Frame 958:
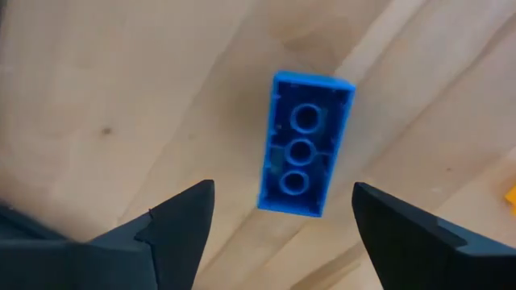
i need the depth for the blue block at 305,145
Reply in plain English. I'd say 120 mm.
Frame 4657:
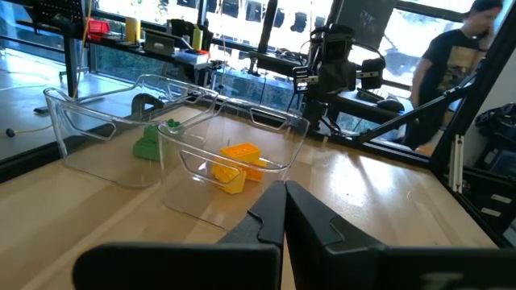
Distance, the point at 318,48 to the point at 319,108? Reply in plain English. Best guess: 156 mm.
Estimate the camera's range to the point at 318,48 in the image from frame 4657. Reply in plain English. About 667 mm from the camera.
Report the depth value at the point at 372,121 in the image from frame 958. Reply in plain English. The depth is 129 mm.
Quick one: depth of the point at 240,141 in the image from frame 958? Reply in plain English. Close to 135 mm.
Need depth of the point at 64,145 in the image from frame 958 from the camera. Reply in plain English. I'd say 139 mm.
